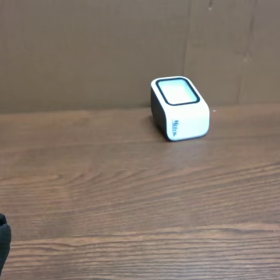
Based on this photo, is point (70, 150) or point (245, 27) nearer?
point (70, 150)

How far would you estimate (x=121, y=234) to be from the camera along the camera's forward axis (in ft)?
0.979

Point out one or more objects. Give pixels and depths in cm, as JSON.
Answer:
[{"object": "cardboard wall", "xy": [42, 54], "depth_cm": 55.8}]

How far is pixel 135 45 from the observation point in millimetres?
564

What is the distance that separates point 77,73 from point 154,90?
0.203 meters

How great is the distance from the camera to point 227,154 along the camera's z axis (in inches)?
17.49

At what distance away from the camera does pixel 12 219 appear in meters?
0.319

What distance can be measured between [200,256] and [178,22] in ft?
1.536

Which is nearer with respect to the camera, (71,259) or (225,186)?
(71,259)

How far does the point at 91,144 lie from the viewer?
18.89 inches

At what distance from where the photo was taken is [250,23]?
0.559m

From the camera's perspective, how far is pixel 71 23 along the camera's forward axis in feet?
1.743

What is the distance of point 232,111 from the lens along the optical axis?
0.603 metres

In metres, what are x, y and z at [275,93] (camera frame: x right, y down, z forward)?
(0.346, -0.118, 0.646)

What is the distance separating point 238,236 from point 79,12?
50.5cm

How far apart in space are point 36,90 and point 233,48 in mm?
473

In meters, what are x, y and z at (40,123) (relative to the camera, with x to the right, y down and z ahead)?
(-0.223, -0.037, 0.559)

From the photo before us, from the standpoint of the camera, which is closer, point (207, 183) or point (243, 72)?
point (207, 183)
